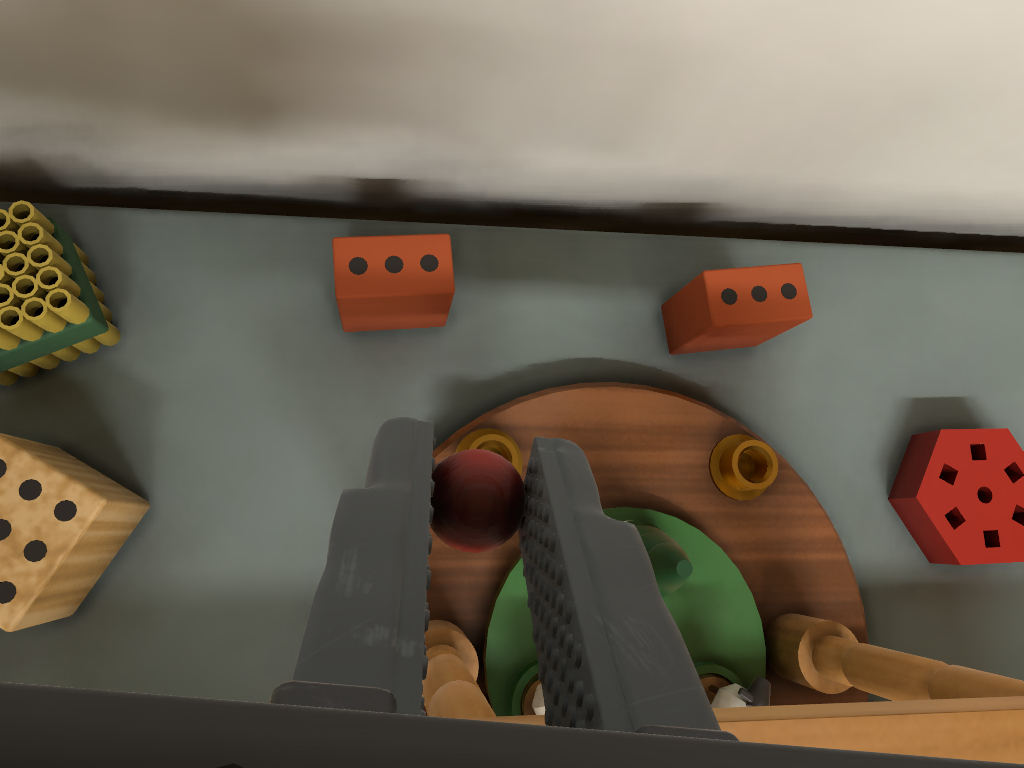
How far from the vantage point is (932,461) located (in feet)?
1.241

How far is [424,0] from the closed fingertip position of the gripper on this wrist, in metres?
0.178

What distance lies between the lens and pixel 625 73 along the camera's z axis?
291mm

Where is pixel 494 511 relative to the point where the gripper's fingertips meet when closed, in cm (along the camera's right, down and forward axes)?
(0.4, 0.6, -1.4)

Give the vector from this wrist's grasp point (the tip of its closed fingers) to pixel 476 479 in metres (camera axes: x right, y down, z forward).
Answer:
(0.001, 0.000, -0.013)

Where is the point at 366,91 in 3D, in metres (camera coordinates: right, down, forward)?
(-0.059, -0.118, 0.301)

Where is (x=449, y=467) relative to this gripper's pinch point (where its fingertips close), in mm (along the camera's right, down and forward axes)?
(-5, -2, -11)

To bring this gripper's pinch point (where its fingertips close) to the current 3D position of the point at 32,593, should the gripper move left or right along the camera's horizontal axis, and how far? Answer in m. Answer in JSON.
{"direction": "left", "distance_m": 0.168}

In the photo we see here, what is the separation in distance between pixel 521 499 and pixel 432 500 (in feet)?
0.055

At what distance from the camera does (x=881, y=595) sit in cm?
38.3

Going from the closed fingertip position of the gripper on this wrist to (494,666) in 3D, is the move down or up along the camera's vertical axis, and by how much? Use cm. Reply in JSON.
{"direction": "down", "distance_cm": 10.2}

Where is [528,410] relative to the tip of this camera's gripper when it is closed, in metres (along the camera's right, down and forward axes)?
(0.015, -0.005, 0.200)

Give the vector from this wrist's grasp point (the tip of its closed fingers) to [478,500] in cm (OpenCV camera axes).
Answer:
(0.1, 0.4, -1.4)

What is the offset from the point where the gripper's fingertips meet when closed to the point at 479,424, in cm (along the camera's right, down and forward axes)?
(-0.8, 0.1, 19.4)

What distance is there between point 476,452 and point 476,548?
0.060 feet

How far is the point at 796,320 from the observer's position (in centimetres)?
34.5

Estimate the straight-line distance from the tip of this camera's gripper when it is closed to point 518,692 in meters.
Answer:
0.193

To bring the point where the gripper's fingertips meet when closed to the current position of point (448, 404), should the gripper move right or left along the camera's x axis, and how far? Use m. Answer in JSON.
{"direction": "left", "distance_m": 0.024}

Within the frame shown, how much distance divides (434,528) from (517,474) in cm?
1.9

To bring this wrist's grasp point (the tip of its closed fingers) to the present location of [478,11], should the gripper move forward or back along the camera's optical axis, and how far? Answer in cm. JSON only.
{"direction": "forward", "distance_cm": 10.4}
